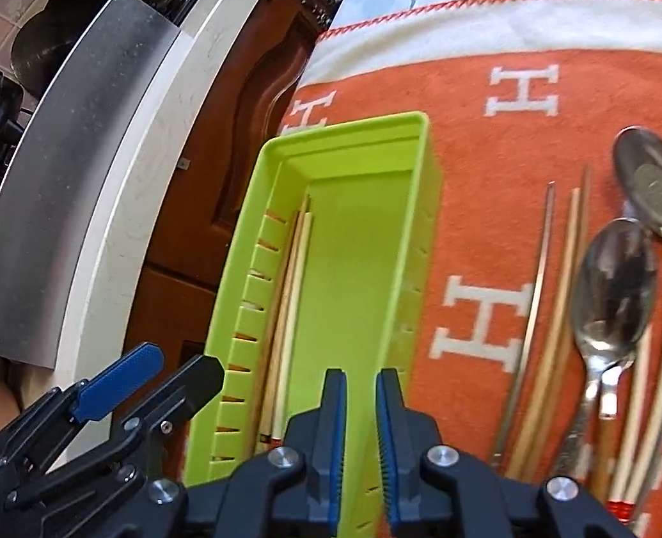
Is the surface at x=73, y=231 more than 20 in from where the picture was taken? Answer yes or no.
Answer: no
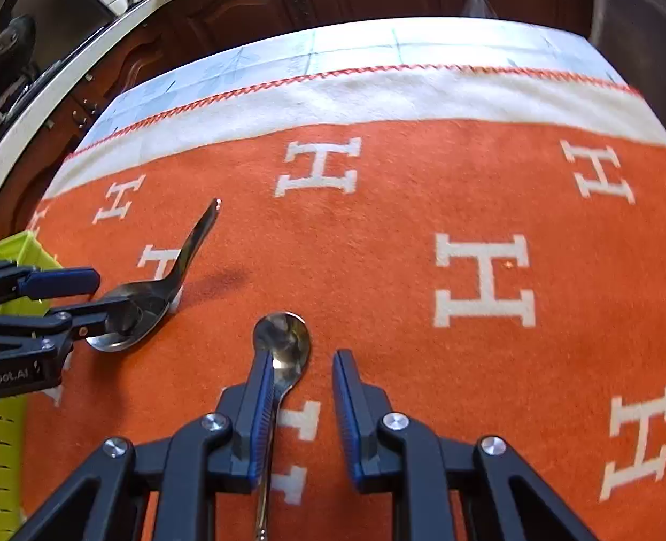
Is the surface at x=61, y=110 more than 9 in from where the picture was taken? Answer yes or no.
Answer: yes
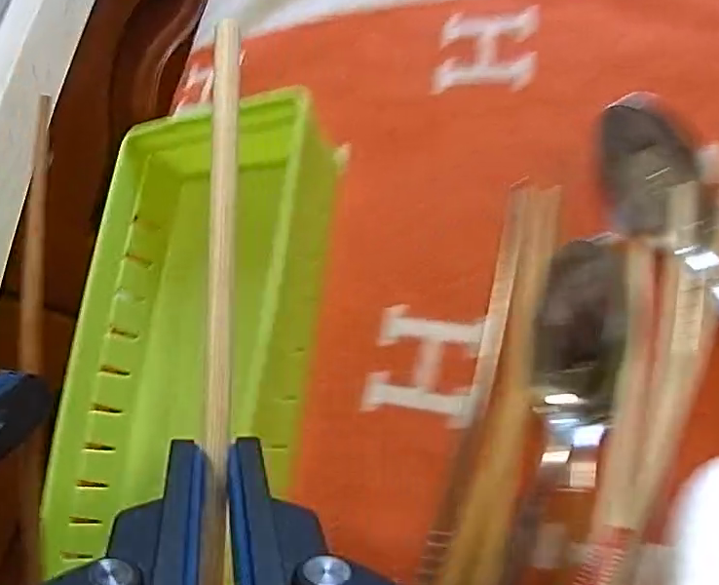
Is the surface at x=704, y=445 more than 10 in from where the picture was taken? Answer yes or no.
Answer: no
